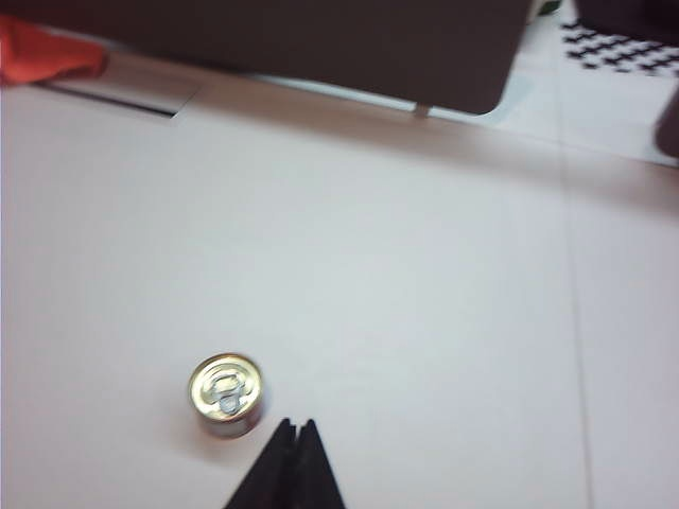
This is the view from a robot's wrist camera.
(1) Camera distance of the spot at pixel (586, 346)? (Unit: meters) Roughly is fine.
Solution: Roughly 0.46m from the viewpoint.
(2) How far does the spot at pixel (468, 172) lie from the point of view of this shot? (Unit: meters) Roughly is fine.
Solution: The spot at pixel (468, 172) sits about 0.63m away.
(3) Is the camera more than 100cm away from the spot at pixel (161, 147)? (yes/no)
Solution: no
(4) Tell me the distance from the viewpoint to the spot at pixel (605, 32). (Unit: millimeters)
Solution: Roughly 984mm from the viewpoint.
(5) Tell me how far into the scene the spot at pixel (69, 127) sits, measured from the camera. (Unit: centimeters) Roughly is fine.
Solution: Depth: 62cm.
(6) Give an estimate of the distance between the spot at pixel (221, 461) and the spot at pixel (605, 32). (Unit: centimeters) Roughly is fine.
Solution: Roughly 107cm.
